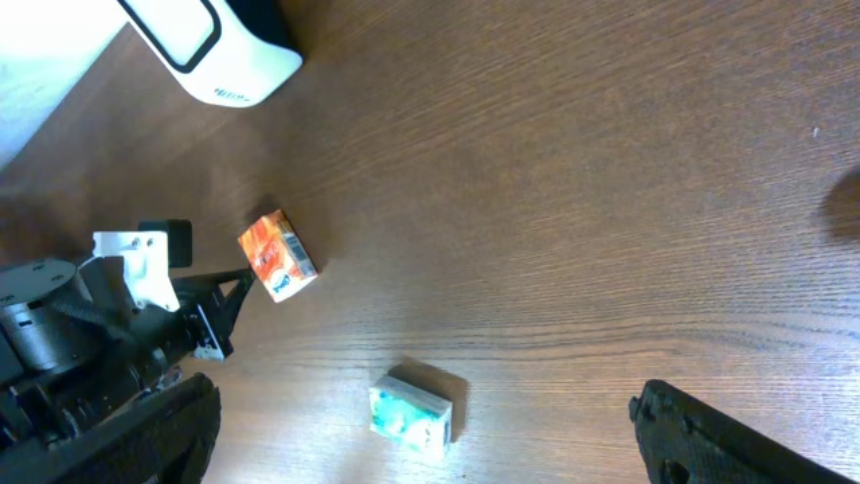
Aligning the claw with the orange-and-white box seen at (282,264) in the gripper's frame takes 13.6 centimeters left and 11.7 centimeters down.
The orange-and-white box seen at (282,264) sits 34.0 centimeters from the gripper's fingertips.
